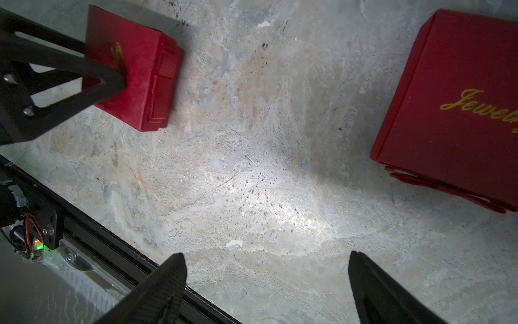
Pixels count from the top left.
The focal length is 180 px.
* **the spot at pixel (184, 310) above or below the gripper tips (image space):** below
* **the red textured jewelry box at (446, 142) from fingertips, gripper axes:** 10.6 cm right, 4.9 cm up, 3.8 cm forward
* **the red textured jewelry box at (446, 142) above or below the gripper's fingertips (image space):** above
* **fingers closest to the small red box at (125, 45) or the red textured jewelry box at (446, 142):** the red textured jewelry box
